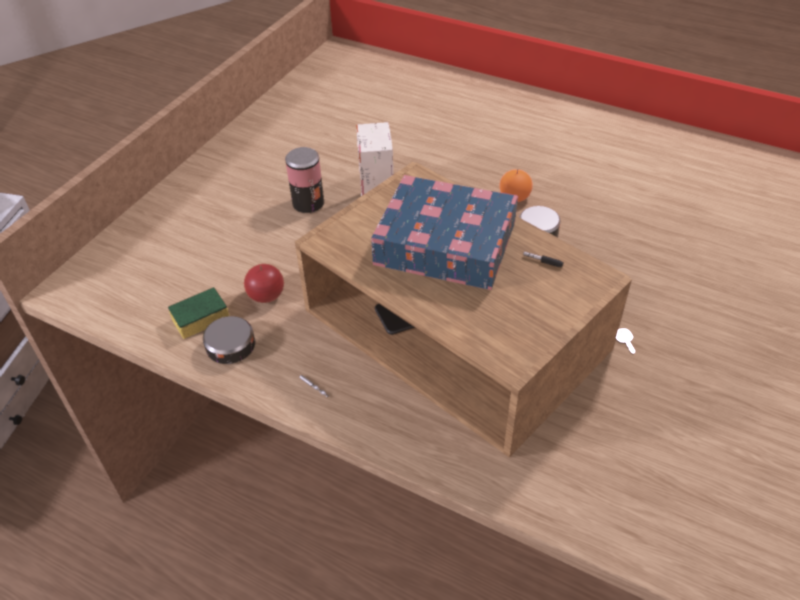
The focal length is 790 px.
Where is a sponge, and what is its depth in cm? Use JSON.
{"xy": [198, 312], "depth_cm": 137.4}
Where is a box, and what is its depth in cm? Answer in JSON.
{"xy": [445, 231], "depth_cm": 121.8}
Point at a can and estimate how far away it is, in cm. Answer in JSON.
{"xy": [305, 180], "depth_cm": 153.9}
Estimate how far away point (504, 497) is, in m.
1.152
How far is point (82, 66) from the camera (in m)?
3.438
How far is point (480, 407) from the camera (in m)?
1.249
